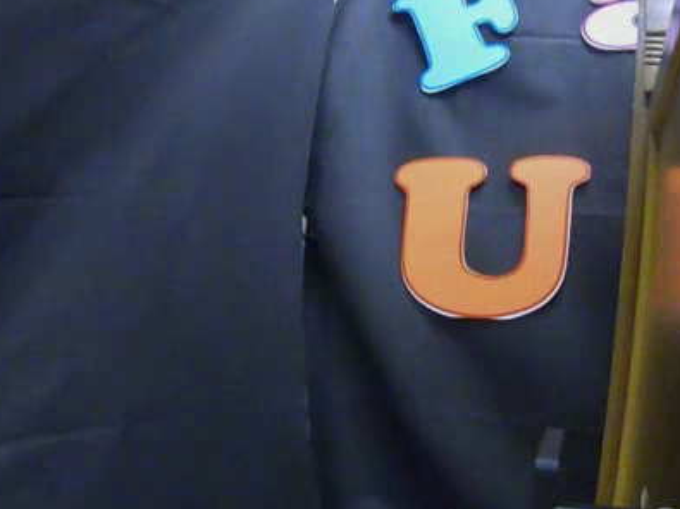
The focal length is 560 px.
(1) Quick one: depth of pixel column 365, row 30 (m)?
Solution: Roughly 0.958 m.
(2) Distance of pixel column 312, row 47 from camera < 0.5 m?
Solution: No.
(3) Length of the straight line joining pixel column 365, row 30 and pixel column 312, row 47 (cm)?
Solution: Roughly 12.7 cm.
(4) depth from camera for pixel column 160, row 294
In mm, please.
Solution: Roughly 742 mm.
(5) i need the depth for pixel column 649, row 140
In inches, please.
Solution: Roughly 11.5 in.
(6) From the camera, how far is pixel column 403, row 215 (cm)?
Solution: Roughly 89.6 cm.
